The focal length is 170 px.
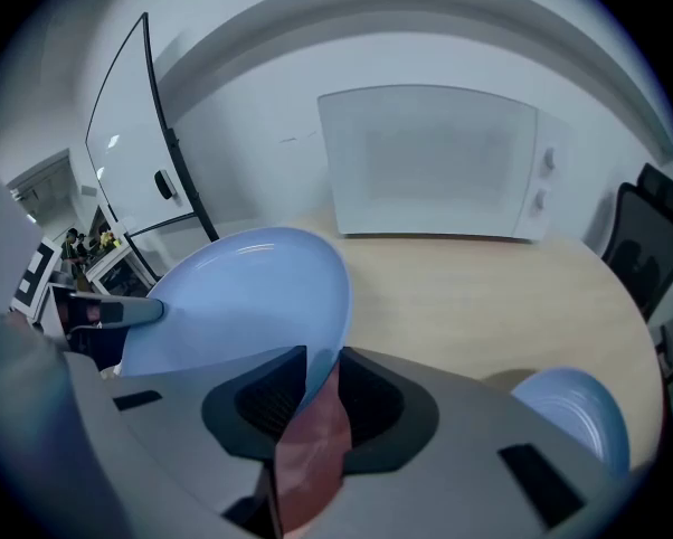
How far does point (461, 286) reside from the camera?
21.0 cm

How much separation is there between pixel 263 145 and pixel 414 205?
0.672 metres

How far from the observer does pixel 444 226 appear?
27.0 centimetres

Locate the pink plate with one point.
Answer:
[311,457]

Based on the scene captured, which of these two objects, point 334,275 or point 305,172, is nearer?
point 334,275

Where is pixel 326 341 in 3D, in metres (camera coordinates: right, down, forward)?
(-0.007, 0.055, 0.123)

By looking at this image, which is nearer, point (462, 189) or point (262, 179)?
point (462, 189)

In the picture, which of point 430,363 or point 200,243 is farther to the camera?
point 200,243

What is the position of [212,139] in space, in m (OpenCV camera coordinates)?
(-0.578, -0.625, 0.559)

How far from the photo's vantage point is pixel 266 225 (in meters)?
0.824

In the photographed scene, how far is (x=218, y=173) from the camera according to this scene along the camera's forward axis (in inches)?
26.71

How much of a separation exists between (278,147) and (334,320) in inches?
28.79

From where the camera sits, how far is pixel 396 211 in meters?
0.274

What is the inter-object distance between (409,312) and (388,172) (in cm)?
20.6

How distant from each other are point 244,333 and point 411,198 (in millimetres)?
297

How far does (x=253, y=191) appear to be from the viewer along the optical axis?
718 millimetres

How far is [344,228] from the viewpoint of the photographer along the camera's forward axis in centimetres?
31.7

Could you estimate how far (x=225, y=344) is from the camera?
13.1cm
